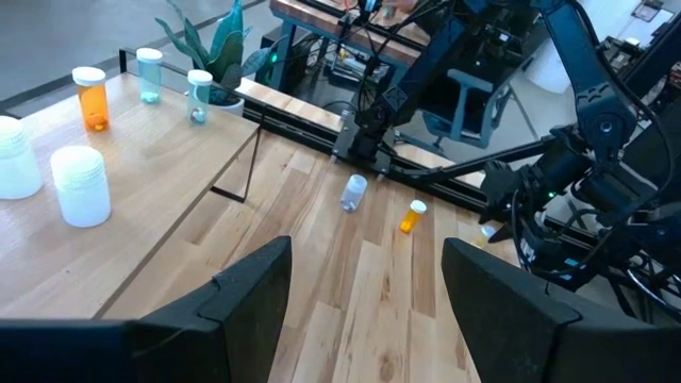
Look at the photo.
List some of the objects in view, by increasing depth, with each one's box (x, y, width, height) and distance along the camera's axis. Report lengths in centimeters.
1. clear pill bottle: [50, 146, 61, 82], 26.0 cm
2. orange pill bottle: [72, 67, 38, 65], 33.5 cm
3. clear pill bottle: [187, 70, 26, 54], 39.8 cm
4. clear pill bottle: [136, 48, 27, 56], 40.2 cm
5. green potted plant: [155, 0, 122, 115], 53.9 cm
6. orange pill bottle: [400, 200, 27, 34], 60.3 cm
7. clear pill bottle: [340, 174, 28, 39], 60.6 cm
8. clear pill bottle: [470, 224, 26, 25], 70.6 cm

